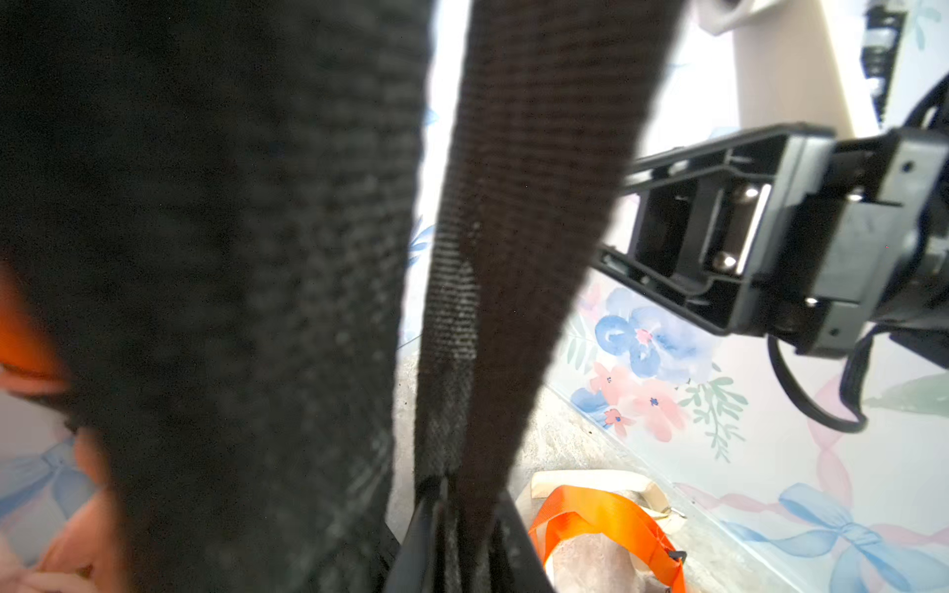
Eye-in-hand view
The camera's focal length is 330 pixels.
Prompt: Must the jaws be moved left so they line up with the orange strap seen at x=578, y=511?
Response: No.

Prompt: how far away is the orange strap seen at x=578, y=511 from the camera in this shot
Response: Approx. 33.5 cm.

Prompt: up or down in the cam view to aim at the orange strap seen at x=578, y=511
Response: Down.

